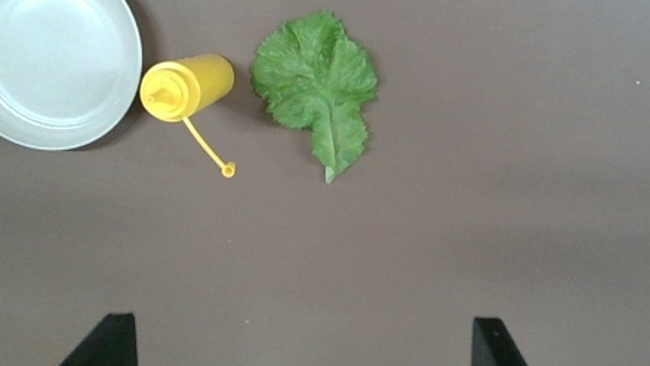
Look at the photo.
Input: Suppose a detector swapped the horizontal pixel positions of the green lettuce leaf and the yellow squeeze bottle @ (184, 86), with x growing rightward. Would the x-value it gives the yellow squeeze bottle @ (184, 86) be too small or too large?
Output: too large
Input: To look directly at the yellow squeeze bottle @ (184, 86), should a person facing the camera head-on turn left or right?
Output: right
